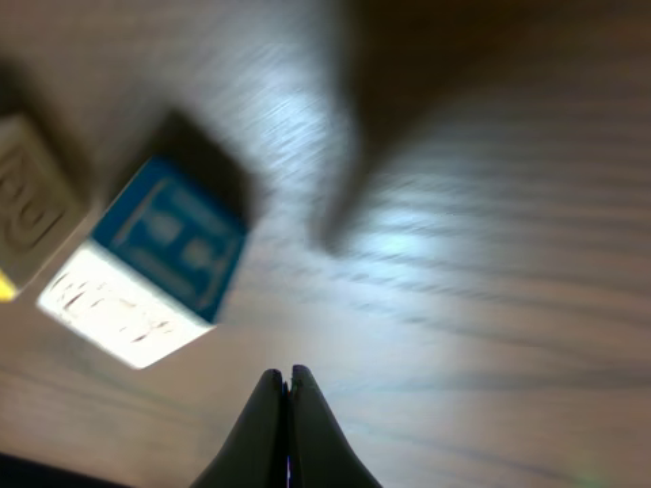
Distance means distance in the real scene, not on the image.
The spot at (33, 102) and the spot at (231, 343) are 8.9cm apart.
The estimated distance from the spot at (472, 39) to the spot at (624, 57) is 2.2cm.
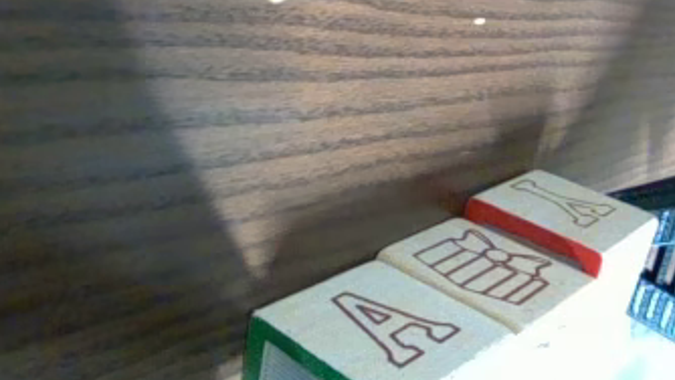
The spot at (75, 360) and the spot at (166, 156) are 2.8cm apart.
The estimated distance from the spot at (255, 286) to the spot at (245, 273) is 0.4cm.
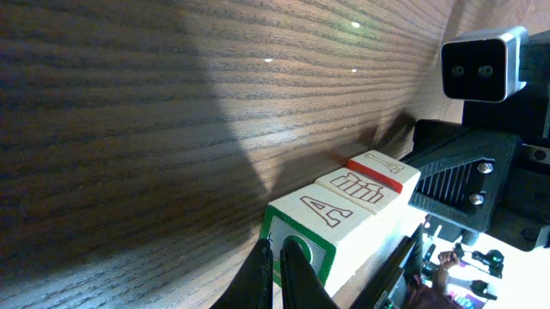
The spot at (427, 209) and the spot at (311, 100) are 12.6cm apart.
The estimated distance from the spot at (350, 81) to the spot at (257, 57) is 5.5cm.
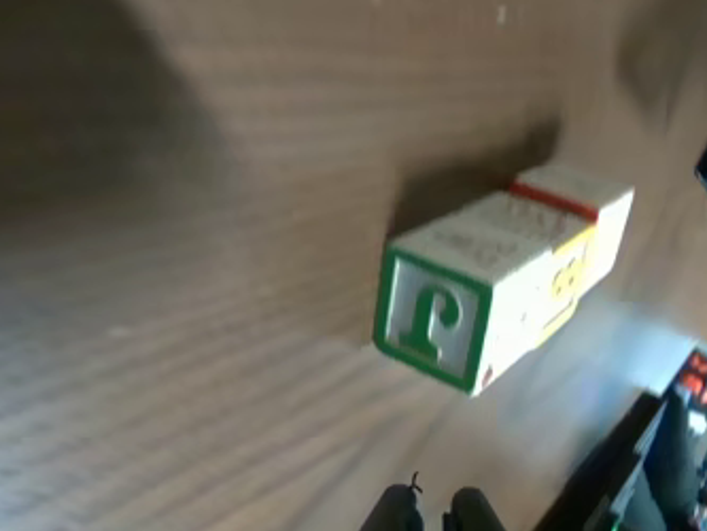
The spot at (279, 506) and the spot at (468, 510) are 9.5cm apart.
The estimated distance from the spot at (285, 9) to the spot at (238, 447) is 8.6cm.
